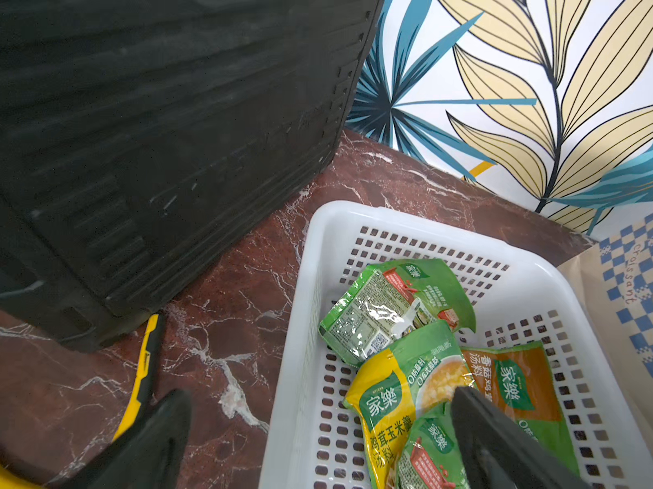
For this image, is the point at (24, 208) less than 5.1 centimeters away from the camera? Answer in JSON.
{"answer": false}

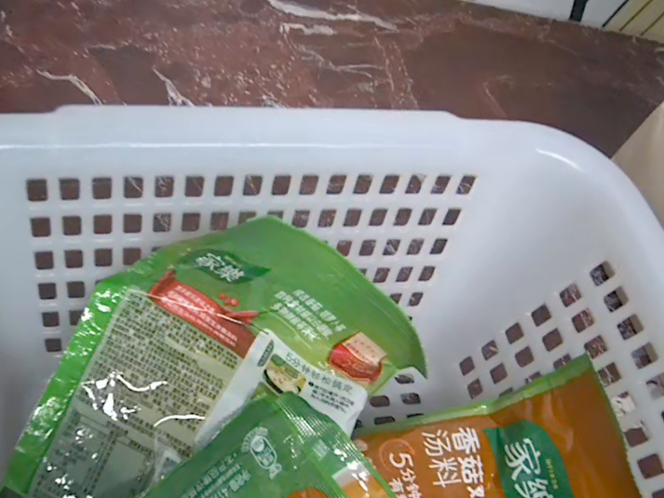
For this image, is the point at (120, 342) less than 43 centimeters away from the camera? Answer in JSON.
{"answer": true}

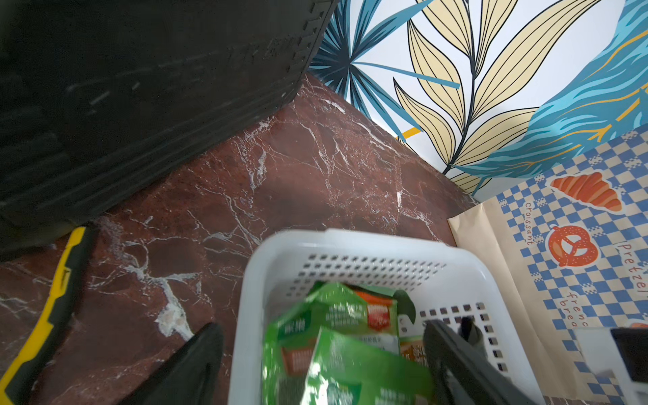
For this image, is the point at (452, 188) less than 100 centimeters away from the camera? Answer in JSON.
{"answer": true}

